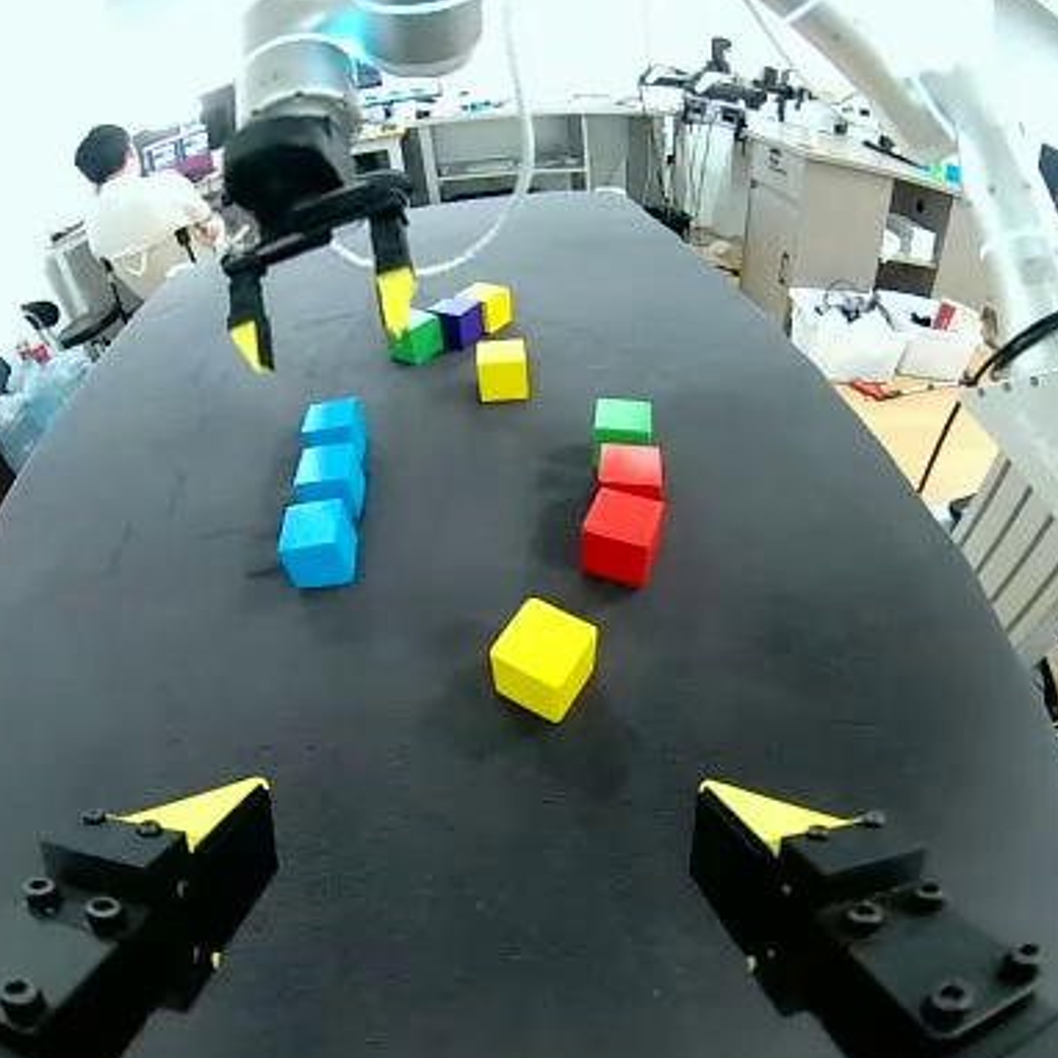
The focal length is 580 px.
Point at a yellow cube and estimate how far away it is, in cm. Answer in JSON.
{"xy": [544, 655], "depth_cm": 21.3}
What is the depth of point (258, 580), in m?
0.29
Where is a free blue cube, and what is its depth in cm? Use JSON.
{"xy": [333, 425], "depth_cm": 32.1}
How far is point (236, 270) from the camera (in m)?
0.34
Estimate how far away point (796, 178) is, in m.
1.38
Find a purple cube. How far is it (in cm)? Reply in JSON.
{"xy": [463, 317], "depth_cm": 40.0}
